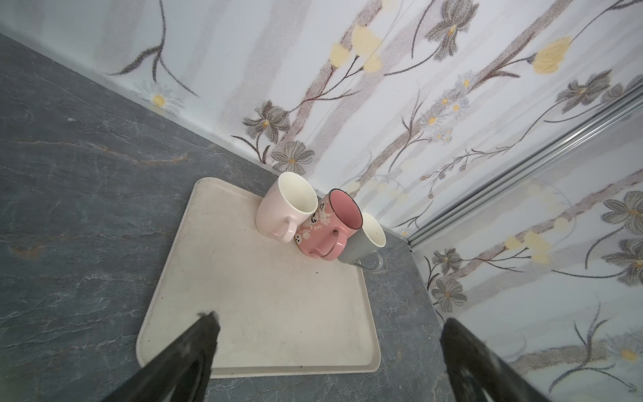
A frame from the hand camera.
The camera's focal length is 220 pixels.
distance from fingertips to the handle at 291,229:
0.25 metres
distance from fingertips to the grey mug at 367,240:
0.37 metres
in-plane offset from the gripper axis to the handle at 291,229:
left: 0.05 metres, down: 0.10 metres
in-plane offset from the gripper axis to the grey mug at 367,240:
right: 0.08 metres, down: 0.18 metres
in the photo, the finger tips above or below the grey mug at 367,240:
below
